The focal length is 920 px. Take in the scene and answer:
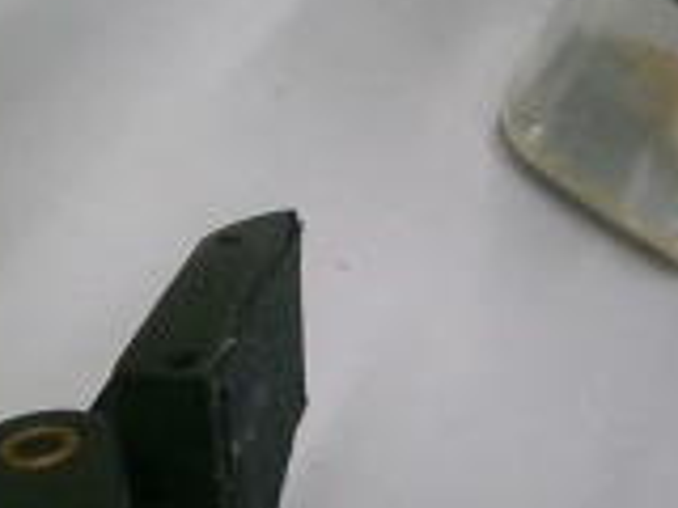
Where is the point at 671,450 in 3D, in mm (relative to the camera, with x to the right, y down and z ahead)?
(75, 44, 200)

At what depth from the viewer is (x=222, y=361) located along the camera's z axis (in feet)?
0.26

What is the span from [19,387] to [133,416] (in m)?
0.10

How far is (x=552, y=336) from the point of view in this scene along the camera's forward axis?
0.21 m

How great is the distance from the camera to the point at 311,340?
0.623 feet

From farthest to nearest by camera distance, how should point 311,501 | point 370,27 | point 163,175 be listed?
1. point 370,27
2. point 163,175
3. point 311,501

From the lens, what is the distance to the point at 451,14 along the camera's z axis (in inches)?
9.95

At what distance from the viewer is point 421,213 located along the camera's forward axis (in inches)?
8.44

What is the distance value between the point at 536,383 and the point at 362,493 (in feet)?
0.16

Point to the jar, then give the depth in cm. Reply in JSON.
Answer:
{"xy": [675, 124], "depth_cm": 19.8}

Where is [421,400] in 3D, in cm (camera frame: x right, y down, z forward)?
(1.7, 3.0, 19.0)

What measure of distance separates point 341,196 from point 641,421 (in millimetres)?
85

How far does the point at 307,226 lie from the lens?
204mm

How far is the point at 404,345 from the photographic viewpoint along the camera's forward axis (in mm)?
195

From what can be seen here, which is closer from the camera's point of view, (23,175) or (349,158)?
(23,175)

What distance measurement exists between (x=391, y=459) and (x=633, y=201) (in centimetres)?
9.0

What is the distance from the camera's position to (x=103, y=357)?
6.97 inches
